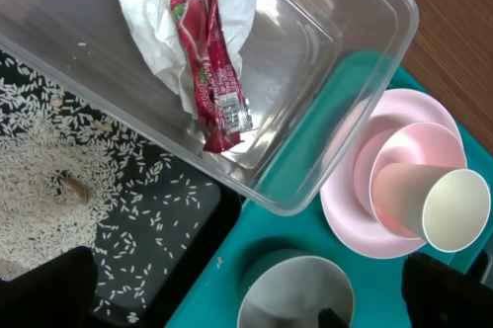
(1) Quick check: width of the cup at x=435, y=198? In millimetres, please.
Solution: 66 mm
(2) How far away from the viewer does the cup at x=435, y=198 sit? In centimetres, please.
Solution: 27 cm
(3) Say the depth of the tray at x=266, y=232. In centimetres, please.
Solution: 33 cm
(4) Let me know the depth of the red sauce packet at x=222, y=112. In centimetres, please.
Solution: 27 cm
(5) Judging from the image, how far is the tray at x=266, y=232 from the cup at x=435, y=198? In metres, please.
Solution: 0.16 m
